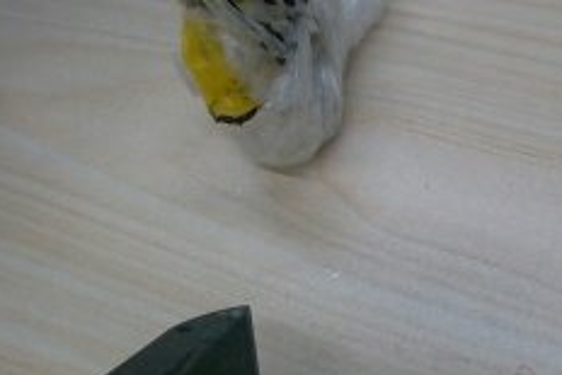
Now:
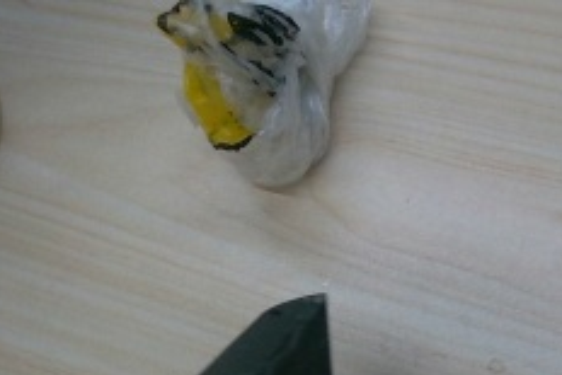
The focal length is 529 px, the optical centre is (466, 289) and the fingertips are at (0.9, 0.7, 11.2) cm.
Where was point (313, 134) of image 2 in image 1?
[325, 109]
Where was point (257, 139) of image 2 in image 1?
[263, 112]
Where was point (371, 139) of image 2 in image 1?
[388, 118]
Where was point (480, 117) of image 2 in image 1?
[507, 98]
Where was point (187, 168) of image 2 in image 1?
[185, 144]
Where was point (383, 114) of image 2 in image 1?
[402, 93]
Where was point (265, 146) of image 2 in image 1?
[271, 120]
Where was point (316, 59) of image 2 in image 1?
[330, 27]
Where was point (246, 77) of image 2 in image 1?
[253, 39]
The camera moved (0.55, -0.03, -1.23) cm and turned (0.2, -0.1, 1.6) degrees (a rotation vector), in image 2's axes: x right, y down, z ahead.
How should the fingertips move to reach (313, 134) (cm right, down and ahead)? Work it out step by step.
Same point in image 1: (325, 109)
Lens distortion: small
Corrected for the turn = (325, 109) rotated by (-0.2, 0.1, -1.6) degrees = (321, 115)
Parallax in y = 115 - 134 = -19 px
Pixels from centre = 115 - 289 = -174 px
Depth = (focal length * move down - pixels from centre * move ahead) / parallax = (529 * (-0.03) - (-174) * (-1.23)) / (-19) = (-15.87 - 214.02) / (-19) = -229.89 / (-19) = 12.1 cm
Right of the camera = (x - centre x) * depth / focal length = (313 - 466) * 12.1 / 529 = -3.5 cm
Down from the camera = (y - centre y) * depth / focal length = (134 - 289) * 12.1 / 529 = -3.5 cm
From the fingertips = (right, down, depth) - fingertips = (-3.5, -3.5, 12.1) - (0.9, 0.7, 11.2) = (-4.4, -4.2, 0.9) cm
Is that point where the fingertips would close? no
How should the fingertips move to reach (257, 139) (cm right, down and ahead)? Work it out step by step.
Same point in image 1: (263, 112)
Lens distortion: small
Corrected for the turn = (263, 112) rotated by (-0.2, 0.1, -1.6) degrees = (259, 120)
Parallax in y = 120 - 139 = -19 px
Pixels from centre = 120 - 289 = -169 px
Depth = (focal length * move down - pixels from centre * move ahead) / parallax = (529 * (-0.03) - (-169) * (-1.23)) / (-19) = (-15.87 - 207.87) / (-19) = -223.74 / (-19) = 11.8 cm
Right of the camera = (x - centre x) * depth / focal length = (257 - 466) * 11.8 / 529 = -4.7 cm
Down from the camera = (y - centre y) * depth / focal length = (139 - 289) * 11.8 / 529 = -3.3 cm
From the fingertips = (right, down, depth) - fingertips = (-4.7, -3.3, 11.8) - (0.9, 0.7, 11.2) = (-5.6, -4.0, 0.6) cm
Is that point where the fingertips would close? no
